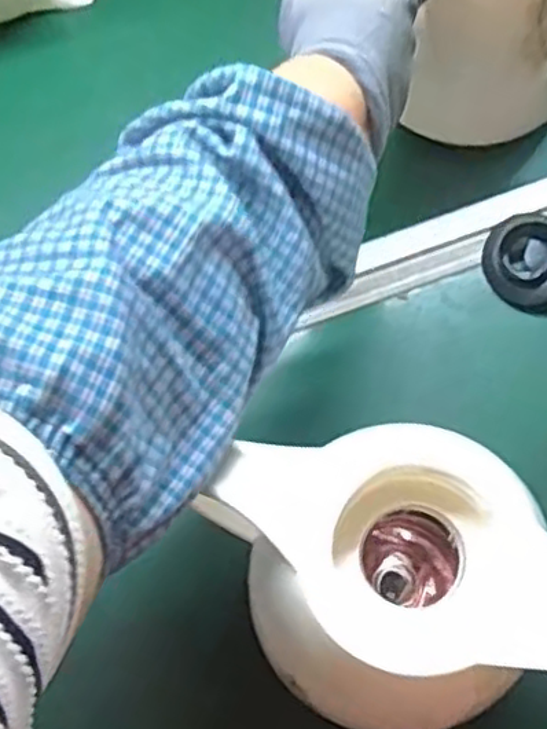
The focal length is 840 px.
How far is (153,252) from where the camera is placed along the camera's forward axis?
311 millimetres

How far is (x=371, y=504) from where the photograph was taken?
32.0cm

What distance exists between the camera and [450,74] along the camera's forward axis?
538mm

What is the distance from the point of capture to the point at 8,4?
62.6cm

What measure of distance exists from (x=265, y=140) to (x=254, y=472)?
0.439 ft

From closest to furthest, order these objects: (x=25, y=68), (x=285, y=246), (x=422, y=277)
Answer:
(x=285, y=246) → (x=422, y=277) → (x=25, y=68)

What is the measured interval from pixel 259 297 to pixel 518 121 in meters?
0.32

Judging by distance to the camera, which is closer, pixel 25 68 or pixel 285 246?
pixel 285 246

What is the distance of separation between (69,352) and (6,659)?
9.6 centimetres

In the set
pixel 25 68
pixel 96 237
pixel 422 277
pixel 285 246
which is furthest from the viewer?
pixel 25 68

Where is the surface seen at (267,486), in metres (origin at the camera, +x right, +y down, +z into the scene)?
(-0.002, 0.050, 0.334)

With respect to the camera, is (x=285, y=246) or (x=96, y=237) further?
(x=285, y=246)

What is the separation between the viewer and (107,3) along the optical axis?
65.3 cm

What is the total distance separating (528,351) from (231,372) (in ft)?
0.91

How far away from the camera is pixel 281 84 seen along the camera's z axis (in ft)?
1.14

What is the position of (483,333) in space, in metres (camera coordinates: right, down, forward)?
(0.138, -0.019, 0.540)

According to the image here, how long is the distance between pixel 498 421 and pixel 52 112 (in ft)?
1.32

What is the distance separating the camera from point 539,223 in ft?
1.78

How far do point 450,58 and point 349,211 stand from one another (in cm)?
20.3

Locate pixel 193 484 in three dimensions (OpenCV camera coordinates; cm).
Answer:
(-3.0, 4.7, 31.8)

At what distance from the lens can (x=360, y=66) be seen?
403 mm

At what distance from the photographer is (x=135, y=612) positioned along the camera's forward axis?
468 millimetres
